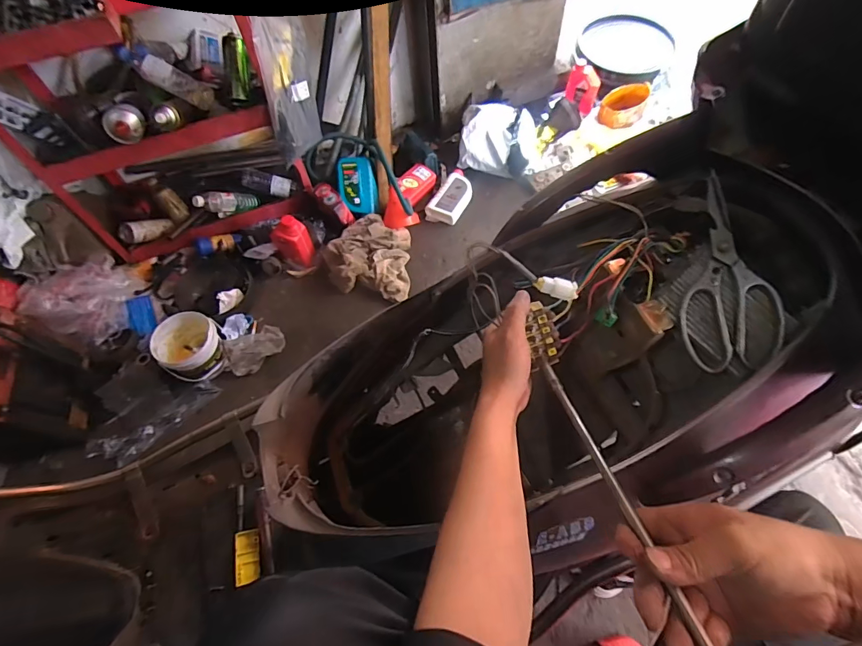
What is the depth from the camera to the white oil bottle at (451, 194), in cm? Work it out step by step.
Edge pixels: (463, 172), (426, 220)
Real size across the view ~ 21.7 cm
Size in the image = sqrt((463 - 426)**2 + (220 - 172)**2) = 61 px
Focal length ~ 420 px
Distance from the camera = focal length * real size / size in the image = 420 * 21.7 / 61 = 149.4 cm
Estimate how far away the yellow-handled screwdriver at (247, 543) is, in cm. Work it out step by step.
Edge pixels: (241, 485), (241, 586)
Real size across the view ~ 17.3 cm
Size in the image = 586 - 485 = 101 px
Distance from the camera = focal length * real size / size in the image = 420 * 17.3 / 101 = 71.9 cm
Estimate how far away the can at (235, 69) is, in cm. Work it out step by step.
Edge pixels: (233, 33), (238, 105)
Real size across the view ~ 20.3 cm
Size in the image = sqrt((238 - 233)**2 + (105 - 33)**2) = 72 px
Distance from the camera = focal length * real size / size in the image = 420 * 20.3 / 72 = 118.4 cm
